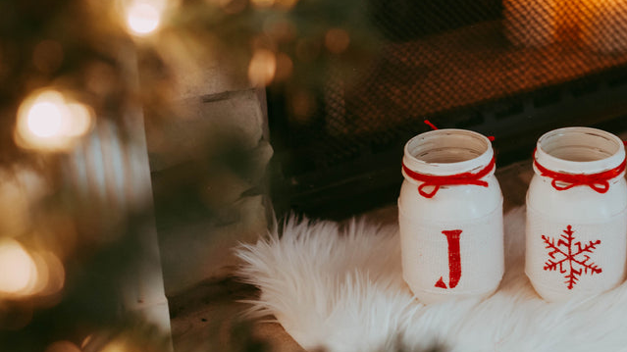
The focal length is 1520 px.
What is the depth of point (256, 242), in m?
1.317
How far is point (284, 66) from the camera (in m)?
0.859
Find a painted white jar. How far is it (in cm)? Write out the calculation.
Pixel: (577, 213)
Edges: (571, 298), (583, 128)
Size in pixels = √((583 - 571)² + (298 - 128)²) = 170 px
Real size ≈ 13.5 cm
Depth = focal length · real size / size in pixels = 1520 · 13.5 / 170 = 120.7 cm
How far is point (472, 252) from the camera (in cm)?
121.5
